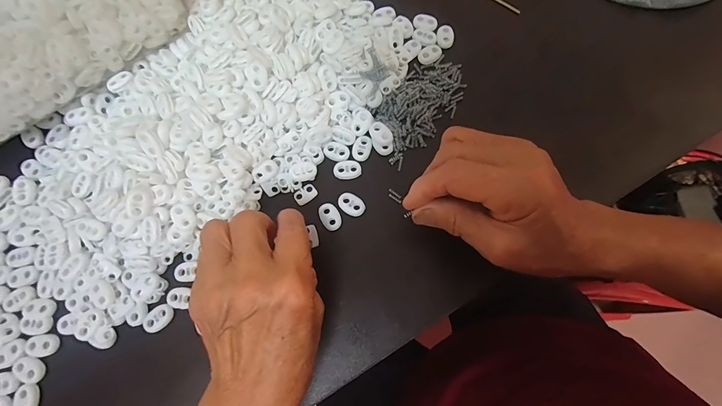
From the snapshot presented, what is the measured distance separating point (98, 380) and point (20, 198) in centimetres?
27.8

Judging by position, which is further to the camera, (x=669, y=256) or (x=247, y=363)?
(x=669, y=256)

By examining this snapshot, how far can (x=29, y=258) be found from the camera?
0.848 feet

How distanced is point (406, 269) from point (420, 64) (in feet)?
0.604

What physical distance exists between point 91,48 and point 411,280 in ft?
1.005

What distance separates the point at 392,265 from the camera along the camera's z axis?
0.858 ft

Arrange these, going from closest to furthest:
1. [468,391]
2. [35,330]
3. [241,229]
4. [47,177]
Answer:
1. [241,229]
2. [35,330]
3. [47,177]
4. [468,391]

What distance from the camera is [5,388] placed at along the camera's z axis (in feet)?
0.767

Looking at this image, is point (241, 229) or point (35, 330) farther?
point (35, 330)

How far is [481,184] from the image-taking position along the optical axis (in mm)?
182

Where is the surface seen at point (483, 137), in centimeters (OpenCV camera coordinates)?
(7.7, -4.2, 21.2)

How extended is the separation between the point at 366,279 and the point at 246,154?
0.134m

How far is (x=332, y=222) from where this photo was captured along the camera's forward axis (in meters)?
0.265

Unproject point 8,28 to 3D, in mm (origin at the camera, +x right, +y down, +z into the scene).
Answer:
(-263, -130, 247)

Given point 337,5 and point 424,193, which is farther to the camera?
point 337,5

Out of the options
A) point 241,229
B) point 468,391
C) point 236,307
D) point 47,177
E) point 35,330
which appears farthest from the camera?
point 468,391

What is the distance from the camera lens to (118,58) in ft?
0.895

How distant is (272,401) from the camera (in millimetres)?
175

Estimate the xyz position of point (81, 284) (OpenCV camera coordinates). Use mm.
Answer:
(-211, 62, 250)

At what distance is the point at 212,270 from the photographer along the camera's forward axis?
0.596ft

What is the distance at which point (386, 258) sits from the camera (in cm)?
26.3

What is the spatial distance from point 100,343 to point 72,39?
0.748 ft

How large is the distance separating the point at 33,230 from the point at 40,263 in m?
0.028
